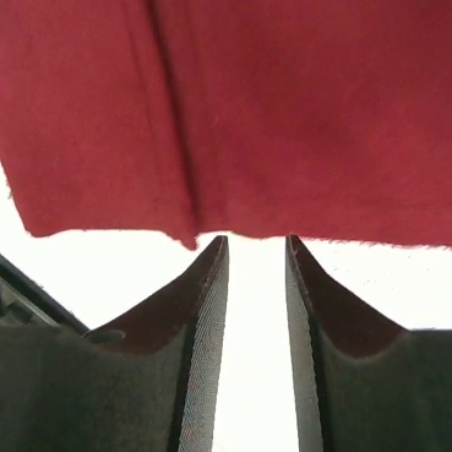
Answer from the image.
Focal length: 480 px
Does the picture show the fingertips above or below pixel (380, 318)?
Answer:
Above.
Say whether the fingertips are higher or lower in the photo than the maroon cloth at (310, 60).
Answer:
Lower.
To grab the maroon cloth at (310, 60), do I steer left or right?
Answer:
Right.
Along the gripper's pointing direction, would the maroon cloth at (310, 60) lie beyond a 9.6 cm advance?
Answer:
No.
